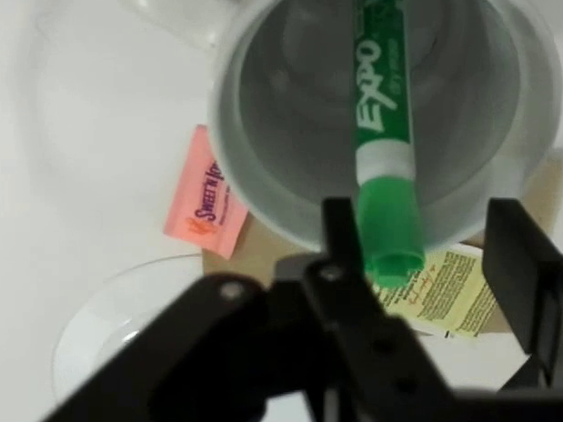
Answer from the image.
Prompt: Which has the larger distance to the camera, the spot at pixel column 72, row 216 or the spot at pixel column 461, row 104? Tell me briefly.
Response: The spot at pixel column 72, row 216, by depth.

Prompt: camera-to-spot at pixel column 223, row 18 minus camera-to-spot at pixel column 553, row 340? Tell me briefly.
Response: 3.1cm.

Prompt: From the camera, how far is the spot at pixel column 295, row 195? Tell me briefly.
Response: Roughly 19.5cm from the viewpoint.

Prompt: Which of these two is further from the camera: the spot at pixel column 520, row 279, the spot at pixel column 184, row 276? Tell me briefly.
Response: The spot at pixel column 184, row 276, by depth.

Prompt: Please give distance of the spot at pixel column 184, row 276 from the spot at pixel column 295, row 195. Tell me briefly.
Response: Estimated: 15.6cm.

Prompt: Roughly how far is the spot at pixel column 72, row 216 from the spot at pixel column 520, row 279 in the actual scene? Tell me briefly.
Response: Looks like 23.2cm.

